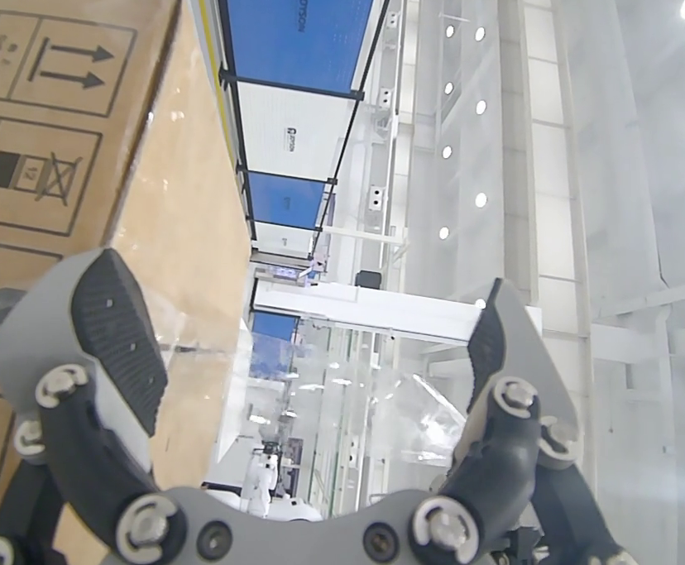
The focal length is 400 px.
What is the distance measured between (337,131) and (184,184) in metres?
3.588

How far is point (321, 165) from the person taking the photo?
401.7 cm

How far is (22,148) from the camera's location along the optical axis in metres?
0.101

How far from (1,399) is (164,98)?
10.1 cm

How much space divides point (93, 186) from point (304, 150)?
3.914 m

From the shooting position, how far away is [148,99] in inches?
4.57

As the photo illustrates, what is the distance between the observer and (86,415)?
6.6cm

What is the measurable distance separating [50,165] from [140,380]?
0.069 metres

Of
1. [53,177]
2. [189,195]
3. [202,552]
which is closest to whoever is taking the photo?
[202,552]

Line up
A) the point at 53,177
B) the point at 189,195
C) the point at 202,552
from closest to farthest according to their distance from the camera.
the point at 202,552 → the point at 53,177 → the point at 189,195

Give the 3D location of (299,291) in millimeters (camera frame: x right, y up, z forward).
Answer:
(-791, -167, 7324)

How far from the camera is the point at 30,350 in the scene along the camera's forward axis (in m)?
0.069

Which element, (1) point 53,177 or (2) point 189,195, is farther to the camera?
(2) point 189,195

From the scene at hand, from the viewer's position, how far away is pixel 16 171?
100mm

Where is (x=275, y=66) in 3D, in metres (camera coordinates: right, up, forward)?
(-0.488, 1.611, 2.824)

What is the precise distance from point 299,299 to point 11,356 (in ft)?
23.906

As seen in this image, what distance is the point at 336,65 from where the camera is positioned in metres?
2.792

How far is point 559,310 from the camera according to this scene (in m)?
7.004

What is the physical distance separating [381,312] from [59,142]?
723.0 centimetres

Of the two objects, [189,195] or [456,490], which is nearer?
[456,490]

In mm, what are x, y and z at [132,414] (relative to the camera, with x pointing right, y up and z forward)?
(-45, -29, 81)

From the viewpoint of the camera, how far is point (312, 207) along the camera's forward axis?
4.970 meters
